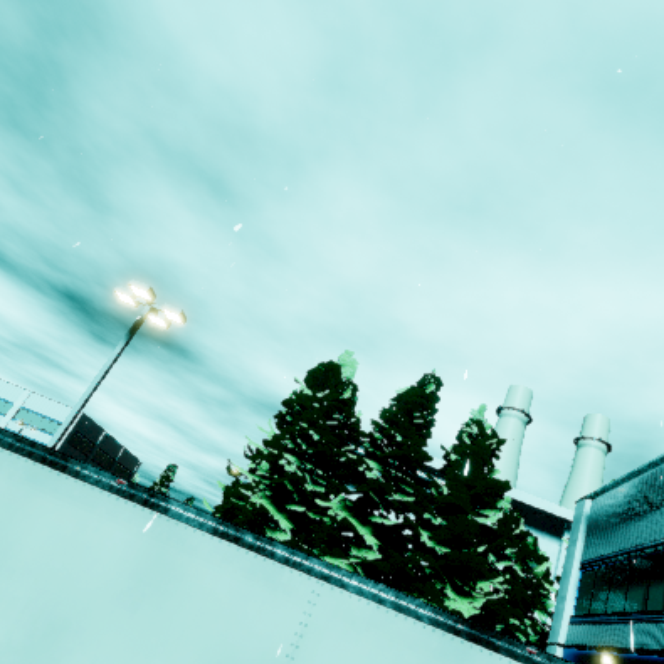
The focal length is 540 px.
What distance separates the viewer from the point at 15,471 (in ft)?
21.9

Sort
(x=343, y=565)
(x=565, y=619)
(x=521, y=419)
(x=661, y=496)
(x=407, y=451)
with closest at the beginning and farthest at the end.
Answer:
1. (x=661, y=496)
2. (x=565, y=619)
3. (x=343, y=565)
4. (x=407, y=451)
5. (x=521, y=419)

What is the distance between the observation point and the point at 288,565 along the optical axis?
6.02 meters

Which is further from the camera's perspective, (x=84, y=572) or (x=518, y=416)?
(x=518, y=416)

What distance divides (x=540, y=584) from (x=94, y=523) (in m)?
23.3

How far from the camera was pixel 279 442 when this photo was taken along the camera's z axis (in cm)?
2543

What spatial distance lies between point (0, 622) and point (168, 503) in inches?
75.2

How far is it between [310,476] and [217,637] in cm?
1918

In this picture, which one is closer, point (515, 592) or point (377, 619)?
point (377, 619)

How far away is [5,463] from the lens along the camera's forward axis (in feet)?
22.0

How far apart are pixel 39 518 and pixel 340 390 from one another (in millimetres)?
19934

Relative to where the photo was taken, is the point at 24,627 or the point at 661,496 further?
the point at 661,496

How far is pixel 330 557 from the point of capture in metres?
19.1

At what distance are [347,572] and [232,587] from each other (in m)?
1.26

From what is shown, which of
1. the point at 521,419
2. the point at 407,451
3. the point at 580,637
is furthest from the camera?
the point at 521,419

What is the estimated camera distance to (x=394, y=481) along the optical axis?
870 inches

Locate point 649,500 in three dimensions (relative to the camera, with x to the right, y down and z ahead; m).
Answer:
(9.01, 4.81, 14.02)

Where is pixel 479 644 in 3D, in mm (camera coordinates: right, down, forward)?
(1630, 3428, 5549)

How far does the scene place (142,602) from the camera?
19.4 ft

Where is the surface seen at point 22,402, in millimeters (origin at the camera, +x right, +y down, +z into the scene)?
(-41318, 10147, 78413)

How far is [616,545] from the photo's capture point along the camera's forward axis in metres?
15.0

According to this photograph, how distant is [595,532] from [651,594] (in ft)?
14.8

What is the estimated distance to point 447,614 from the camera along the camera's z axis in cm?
575
